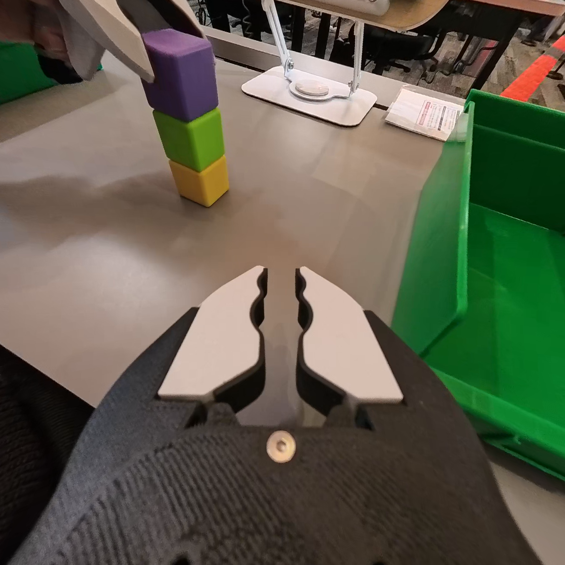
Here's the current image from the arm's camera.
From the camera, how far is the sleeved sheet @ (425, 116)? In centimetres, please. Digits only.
43.8
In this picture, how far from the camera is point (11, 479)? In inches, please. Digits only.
5.7
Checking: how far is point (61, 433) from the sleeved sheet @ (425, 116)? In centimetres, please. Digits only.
64.5
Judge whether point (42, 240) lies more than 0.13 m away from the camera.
Yes.
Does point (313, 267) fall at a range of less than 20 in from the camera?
Yes.
